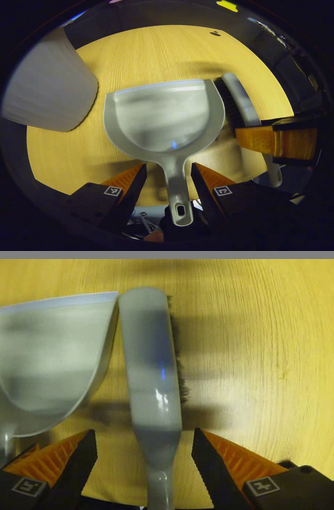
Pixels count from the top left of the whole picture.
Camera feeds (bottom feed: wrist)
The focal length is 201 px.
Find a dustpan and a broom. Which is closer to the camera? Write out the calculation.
Dustpan: at (39, 361), depth ≈ 21.3 cm
Broom: at (149, 367), depth ≈ 15.0 cm
Compare the depths: 15.0 < 21.3
Closer to the camera: broom
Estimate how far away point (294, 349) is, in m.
0.16
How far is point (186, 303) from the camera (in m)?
0.19
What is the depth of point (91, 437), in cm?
14.3
